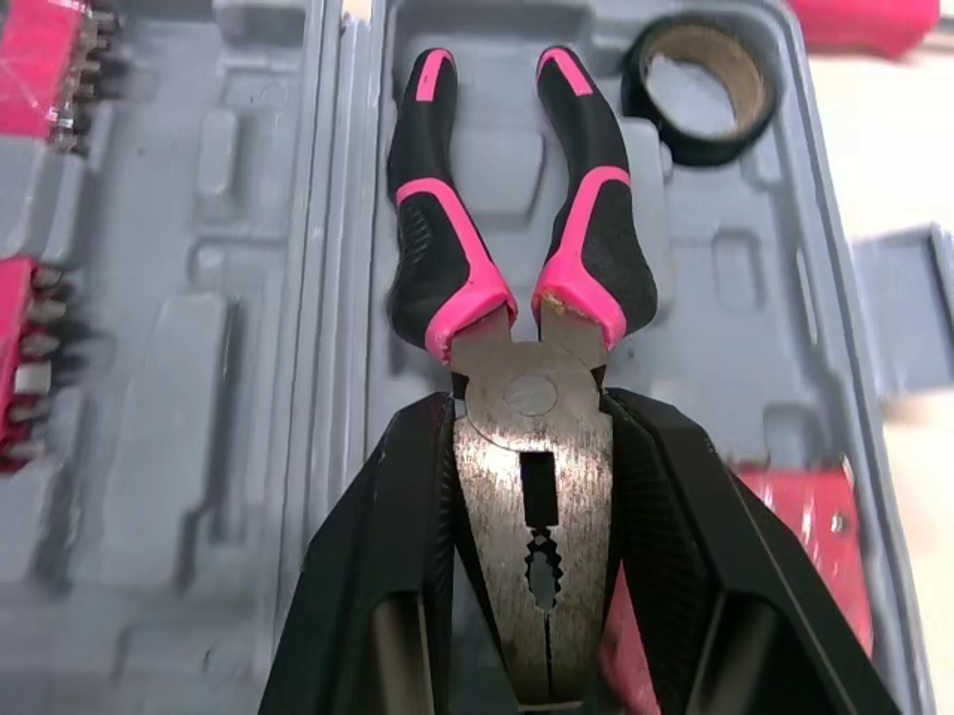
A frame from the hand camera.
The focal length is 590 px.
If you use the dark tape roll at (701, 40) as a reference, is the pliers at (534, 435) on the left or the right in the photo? left
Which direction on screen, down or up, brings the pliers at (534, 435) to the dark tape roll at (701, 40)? up
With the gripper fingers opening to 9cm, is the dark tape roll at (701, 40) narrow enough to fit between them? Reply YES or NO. YES
